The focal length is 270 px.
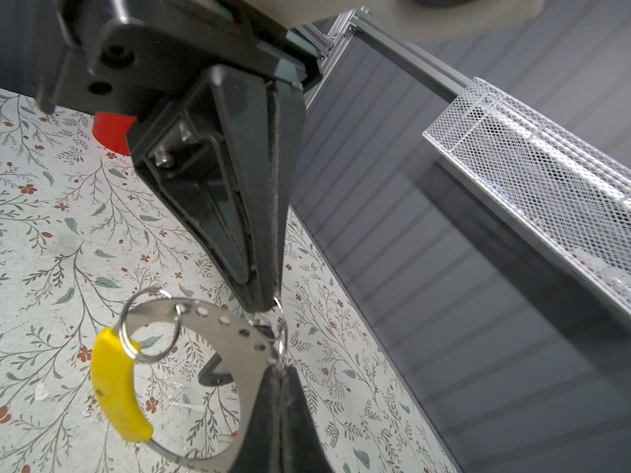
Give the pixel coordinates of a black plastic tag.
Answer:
[215,375]

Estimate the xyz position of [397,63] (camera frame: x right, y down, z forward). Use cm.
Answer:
(19.2, -39.2, 66.1)

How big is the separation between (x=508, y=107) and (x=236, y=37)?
0.50 metres

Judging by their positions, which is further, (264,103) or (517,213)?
(517,213)

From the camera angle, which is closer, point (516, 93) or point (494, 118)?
point (494, 118)

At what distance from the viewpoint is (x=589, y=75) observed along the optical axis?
0.47 meters

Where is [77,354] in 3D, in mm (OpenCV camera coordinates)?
(-254, 118, 254)

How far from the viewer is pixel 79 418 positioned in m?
0.23

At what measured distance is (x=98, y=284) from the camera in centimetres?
31.0

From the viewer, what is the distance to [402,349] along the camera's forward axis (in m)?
0.64

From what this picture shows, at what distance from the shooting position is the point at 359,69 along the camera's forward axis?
2.381 ft

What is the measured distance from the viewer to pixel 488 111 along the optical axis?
1.498 ft

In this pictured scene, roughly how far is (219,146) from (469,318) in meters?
0.60

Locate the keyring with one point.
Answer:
(219, 320)

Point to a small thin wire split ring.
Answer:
[282, 328]

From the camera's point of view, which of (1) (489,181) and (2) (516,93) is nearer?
(1) (489,181)

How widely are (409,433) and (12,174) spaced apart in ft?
2.44

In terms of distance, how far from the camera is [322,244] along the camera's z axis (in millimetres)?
783

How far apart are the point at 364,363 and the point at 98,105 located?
0.57 meters

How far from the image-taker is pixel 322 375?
462mm

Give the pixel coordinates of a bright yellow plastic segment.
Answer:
(113, 389)
